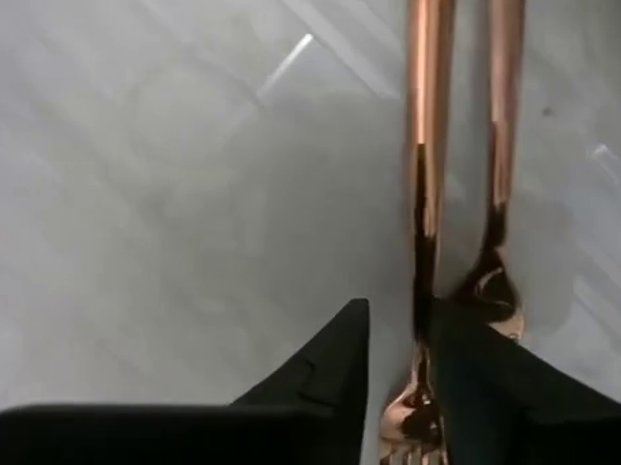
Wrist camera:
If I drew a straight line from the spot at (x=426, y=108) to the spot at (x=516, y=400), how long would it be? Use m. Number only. 0.062
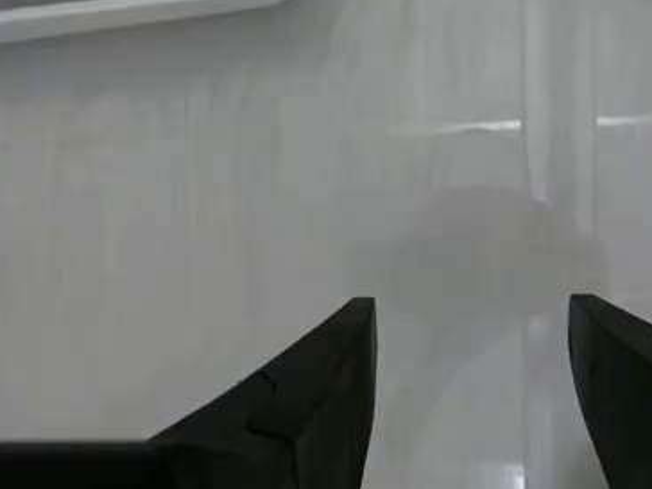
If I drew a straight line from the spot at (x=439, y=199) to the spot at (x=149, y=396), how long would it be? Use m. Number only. 0.146
